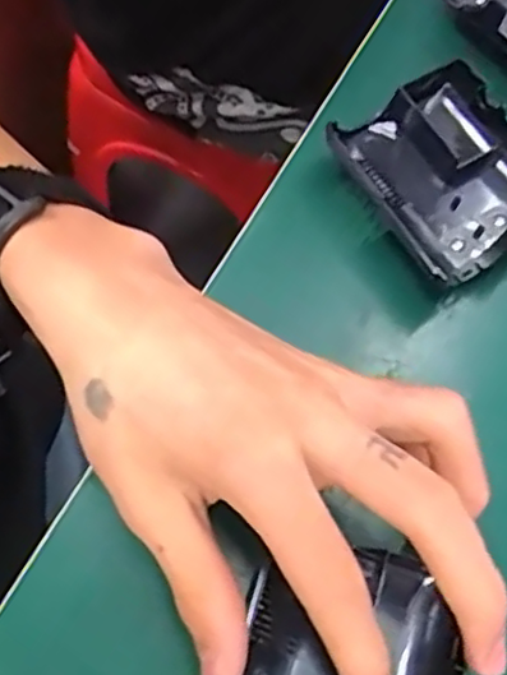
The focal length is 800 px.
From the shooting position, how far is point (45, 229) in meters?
0.281

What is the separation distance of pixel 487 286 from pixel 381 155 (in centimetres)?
7.1

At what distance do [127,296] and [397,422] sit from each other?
0.096 meters

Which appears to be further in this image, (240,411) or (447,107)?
(447,107)

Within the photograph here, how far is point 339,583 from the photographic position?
0.740 ft

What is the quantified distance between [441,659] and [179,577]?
0.289 feet

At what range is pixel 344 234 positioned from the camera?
1.077 ft

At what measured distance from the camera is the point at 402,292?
0.319m

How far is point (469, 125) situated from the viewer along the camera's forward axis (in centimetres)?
32.2

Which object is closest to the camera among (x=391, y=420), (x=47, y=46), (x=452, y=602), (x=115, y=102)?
(x=452, y=602)

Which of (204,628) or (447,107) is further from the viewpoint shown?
(447,107)

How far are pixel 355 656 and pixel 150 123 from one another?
0.590 meters

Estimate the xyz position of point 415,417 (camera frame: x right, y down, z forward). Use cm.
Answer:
(5.0, 2.5, 24.6)

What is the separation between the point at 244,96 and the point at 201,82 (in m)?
0.033

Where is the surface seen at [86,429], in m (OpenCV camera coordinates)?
(-0.053, 0.029, 0.253)

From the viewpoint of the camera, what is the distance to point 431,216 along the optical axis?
0.317m

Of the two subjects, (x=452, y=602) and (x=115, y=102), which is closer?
(x=452, y=602)

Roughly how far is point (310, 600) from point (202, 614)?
0.109ft

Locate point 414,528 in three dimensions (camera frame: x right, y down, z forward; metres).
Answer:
(0.045, 0.054, 0.224)

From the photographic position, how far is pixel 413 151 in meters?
0.325

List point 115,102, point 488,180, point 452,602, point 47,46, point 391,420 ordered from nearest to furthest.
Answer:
point 452,602 < point 391,420 < point 488,180 < point 115,102 < point 47,46

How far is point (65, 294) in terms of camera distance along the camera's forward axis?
0.869 feet

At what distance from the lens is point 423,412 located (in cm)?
24.6
